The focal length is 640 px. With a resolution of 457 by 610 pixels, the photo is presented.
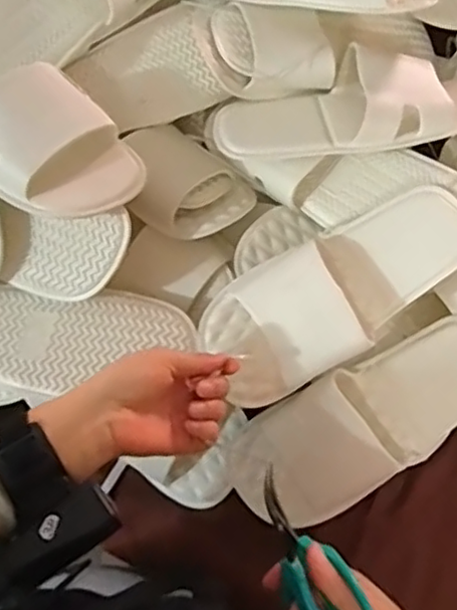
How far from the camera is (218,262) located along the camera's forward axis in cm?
62.6

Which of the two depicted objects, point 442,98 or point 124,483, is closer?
point 442,98

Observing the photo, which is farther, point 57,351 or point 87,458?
point 57,351

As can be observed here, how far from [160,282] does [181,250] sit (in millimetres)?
38

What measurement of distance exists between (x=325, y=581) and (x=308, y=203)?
341 millimetres

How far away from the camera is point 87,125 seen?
54.3cm

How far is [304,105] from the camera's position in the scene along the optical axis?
2.079 ft

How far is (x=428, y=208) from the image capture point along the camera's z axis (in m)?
0.572

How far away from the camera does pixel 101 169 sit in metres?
0.562

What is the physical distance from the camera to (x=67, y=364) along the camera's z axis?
58.0cm

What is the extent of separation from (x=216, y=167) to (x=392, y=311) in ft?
0.764

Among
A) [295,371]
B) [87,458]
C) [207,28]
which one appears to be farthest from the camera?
[207,28]

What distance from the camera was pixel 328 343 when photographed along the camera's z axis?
0.544m

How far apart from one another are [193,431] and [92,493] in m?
0.090

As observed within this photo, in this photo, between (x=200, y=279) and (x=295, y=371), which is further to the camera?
(x=200, y=279)

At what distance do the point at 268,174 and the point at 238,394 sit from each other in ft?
0.673

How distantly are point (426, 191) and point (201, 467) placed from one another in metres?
0.340

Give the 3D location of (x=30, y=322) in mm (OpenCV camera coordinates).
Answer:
(-177, 13, 597)

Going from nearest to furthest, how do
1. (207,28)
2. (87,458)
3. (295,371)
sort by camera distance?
(87,458) → (295,371) → (207,28)

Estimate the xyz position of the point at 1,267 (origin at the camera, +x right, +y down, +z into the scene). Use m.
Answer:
(-0.201, -0.036, 0.587)

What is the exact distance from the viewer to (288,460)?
58.7 centimetres

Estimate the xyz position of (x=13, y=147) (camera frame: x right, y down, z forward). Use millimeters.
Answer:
(-176, -132, 532)

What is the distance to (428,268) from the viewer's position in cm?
56.6
